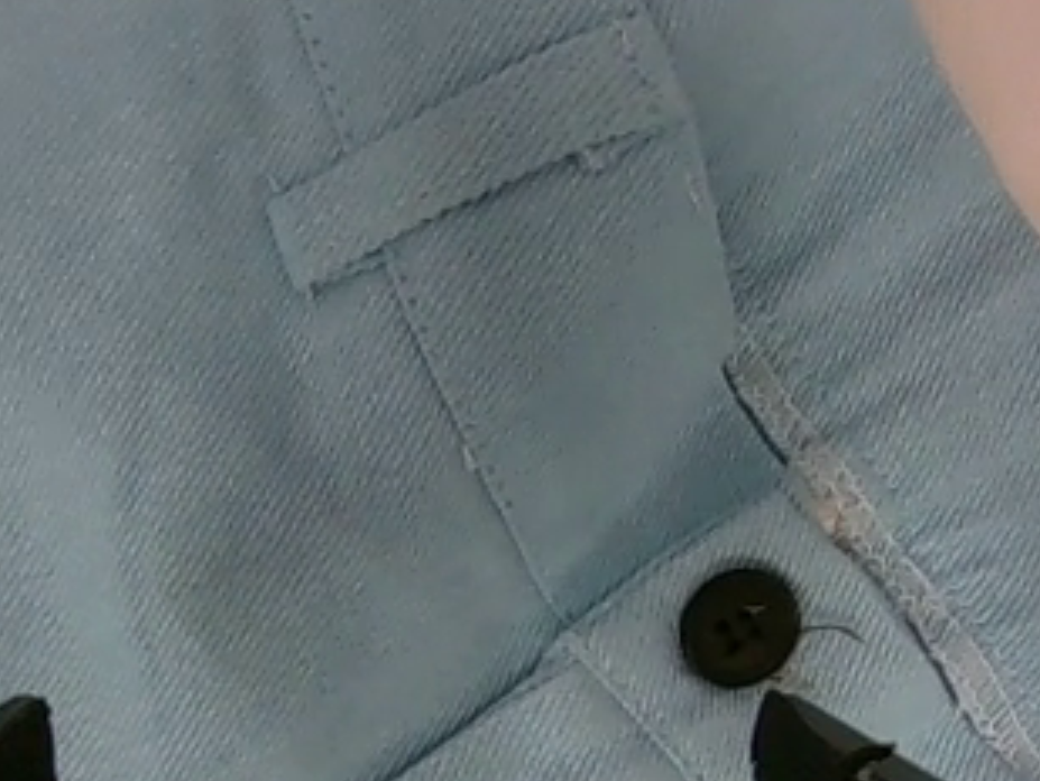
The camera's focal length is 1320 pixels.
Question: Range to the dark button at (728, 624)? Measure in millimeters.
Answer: 196 millimeters.

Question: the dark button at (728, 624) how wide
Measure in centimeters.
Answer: 1.9 centimeters.

